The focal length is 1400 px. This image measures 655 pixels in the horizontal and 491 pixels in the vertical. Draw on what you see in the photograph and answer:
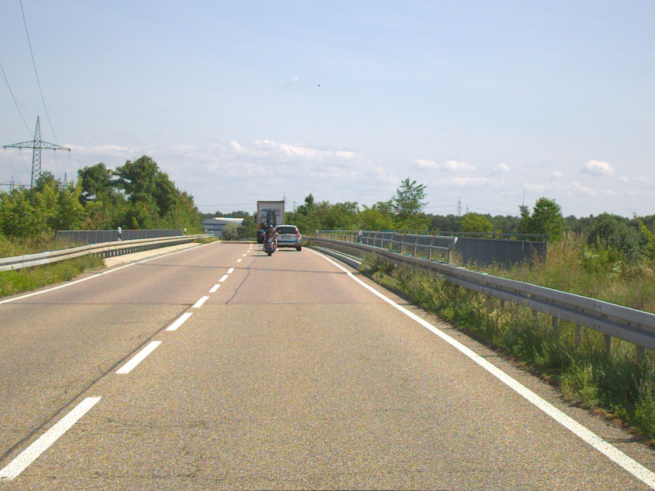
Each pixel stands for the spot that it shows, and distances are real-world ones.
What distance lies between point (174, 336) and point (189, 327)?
175 centimetres

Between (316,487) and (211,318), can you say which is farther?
(211,318)

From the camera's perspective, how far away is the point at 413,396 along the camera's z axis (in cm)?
1270

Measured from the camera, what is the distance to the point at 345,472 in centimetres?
873

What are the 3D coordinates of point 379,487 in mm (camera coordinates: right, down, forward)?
(310, 1430, 8337)

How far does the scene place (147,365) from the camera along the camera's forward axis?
1546 cm

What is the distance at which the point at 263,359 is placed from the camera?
53.0 ft

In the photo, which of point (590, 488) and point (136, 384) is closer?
point (590, 488)

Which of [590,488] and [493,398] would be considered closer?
[590,488]

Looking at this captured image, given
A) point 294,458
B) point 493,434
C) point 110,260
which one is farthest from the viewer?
point 110,260

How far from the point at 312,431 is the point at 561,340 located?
566cm

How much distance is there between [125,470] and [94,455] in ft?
2.13

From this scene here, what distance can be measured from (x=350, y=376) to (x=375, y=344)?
3657mm

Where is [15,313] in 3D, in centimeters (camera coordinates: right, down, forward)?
(-544, 118, 2449)

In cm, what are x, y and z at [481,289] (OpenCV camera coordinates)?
(260, 73, 2370)

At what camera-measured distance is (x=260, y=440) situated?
32.8 ft

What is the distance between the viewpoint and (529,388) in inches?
518

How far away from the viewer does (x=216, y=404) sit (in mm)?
12121

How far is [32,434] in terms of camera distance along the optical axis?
10.3 meters

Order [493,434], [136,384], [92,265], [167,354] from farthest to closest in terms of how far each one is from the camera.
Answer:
[92,265], [167,354], [136,384], [493,434]

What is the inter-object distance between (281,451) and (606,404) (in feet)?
10.5

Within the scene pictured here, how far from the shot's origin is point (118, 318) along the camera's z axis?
2335 centimetres

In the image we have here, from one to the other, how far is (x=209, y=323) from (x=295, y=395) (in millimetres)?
9512
